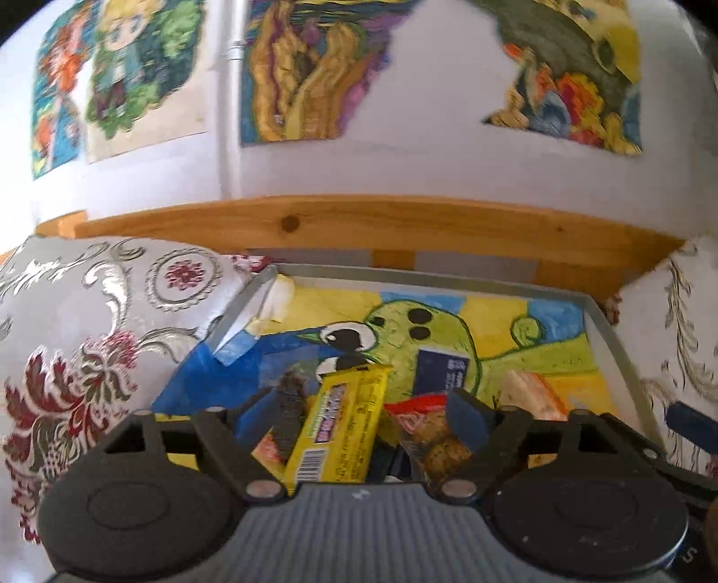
**Question:** depth from camera for point [584, 247]
In inches, please. Just the number.
**Answer:** 11.8

**Question:** Quick one: depth of point [288, 117]? In inches, please. Just the number.
**Answer:** 13.5

**Question:** What distance separates point [121, 141] from the camera? In inches, please. Just the number.
**Answer:** 14.2

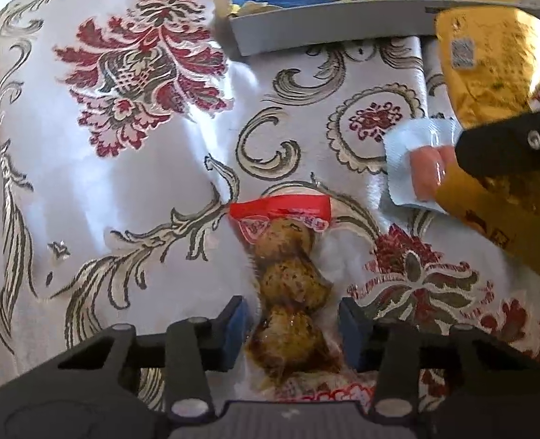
**Question:** depth from camera for point [254, 148]
In inches, please. Just the number.
**Answer:** 9.2

**Question:** Quick one: depth of point [437, 163]? In inches, please. Just the number.
**Answer:** 7.0

**Question:** What distance separates point [452, 141] from the camera? In inches, please. Just the number.
**Answer:** 7.3

